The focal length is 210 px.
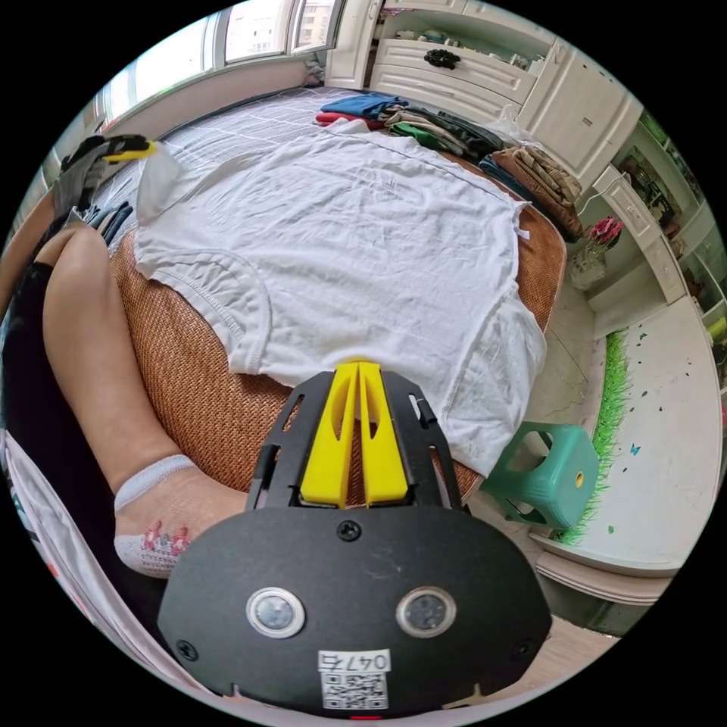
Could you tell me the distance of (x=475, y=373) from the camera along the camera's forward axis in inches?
7.25

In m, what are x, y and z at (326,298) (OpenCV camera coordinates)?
(-0.037, -0.065, 0.189)

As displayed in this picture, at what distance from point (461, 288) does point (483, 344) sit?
72 mm

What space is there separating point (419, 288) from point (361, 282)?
60 mm

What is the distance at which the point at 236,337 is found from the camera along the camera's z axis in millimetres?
165

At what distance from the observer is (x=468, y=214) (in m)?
0.28

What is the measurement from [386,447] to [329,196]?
1.088 ft

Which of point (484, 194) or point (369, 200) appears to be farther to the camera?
point (484, 194)

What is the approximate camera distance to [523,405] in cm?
19.8

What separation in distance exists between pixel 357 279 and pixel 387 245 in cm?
6.9

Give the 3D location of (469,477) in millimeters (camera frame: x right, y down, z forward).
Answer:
(93, 97, 162)

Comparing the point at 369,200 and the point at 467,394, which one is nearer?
the point at 467,394

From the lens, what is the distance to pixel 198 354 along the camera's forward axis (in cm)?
15.6

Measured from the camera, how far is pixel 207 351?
159 mm

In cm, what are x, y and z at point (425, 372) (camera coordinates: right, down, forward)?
(5.2, 0.4, 18.0)

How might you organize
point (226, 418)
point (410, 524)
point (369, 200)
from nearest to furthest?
point (410, 524)
point (226, 418)
point (369, 200)

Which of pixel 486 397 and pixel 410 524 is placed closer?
pixel 410 524

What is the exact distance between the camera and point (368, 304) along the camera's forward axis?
0.635 ft

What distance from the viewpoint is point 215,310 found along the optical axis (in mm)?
169

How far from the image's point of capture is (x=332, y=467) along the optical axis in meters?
0.07

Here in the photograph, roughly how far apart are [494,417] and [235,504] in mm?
229

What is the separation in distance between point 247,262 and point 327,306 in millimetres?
107

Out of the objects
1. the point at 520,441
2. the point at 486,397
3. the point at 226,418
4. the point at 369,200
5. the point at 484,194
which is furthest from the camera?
the point at 520,441
